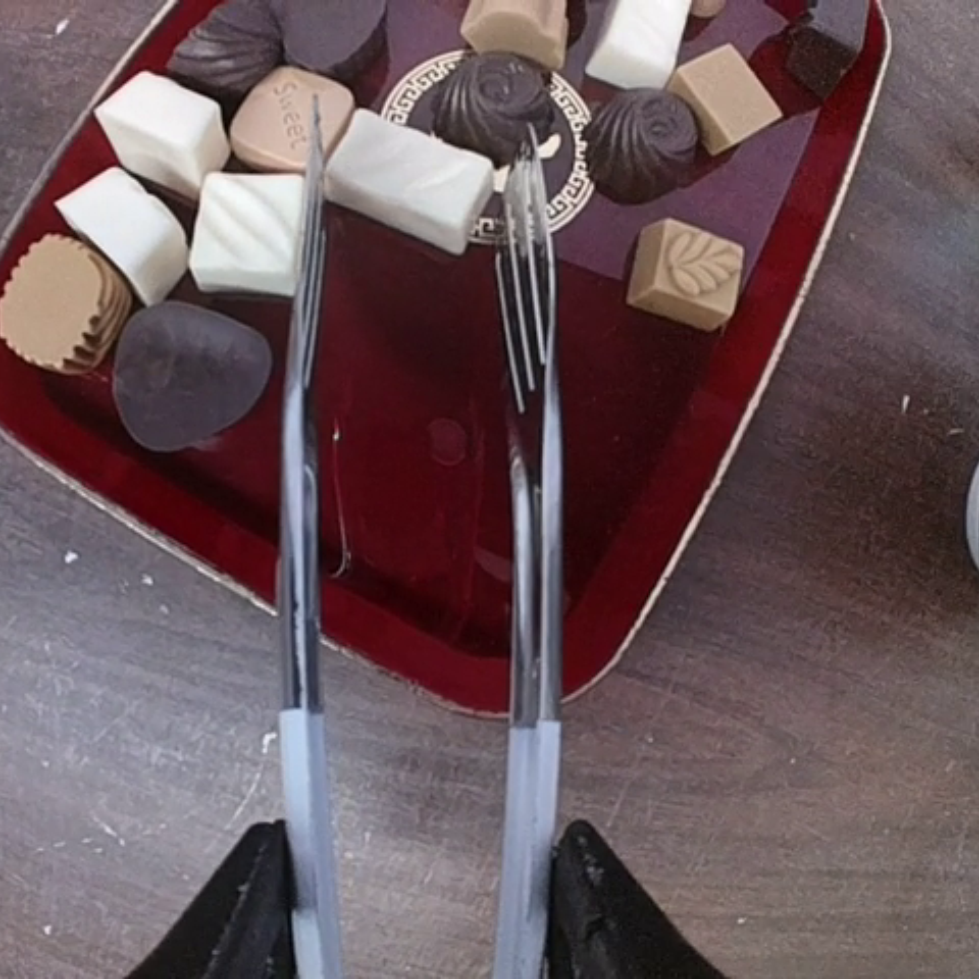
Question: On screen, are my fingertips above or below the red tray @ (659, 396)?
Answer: below

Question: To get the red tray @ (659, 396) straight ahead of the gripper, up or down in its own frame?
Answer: up

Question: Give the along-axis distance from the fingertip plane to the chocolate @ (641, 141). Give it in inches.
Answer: 3.9

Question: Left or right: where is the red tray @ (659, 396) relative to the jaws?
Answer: right

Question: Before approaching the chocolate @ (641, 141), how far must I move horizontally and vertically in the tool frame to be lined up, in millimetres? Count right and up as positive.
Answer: +52, +103

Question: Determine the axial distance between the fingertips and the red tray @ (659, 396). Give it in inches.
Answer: 3.6

